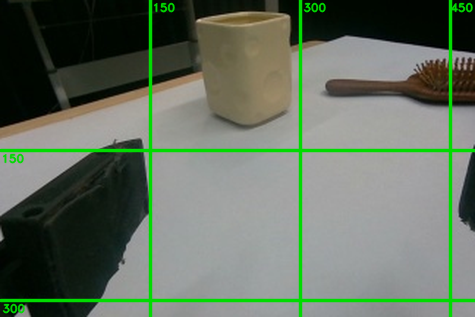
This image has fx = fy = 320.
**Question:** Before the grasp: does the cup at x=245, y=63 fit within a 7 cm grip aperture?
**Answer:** No.

